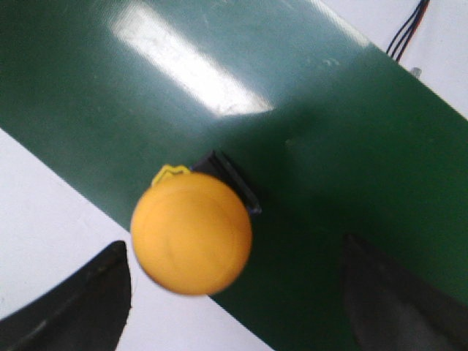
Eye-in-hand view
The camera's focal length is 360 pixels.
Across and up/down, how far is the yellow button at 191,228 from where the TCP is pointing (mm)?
15 mm to the left / 16 mm up

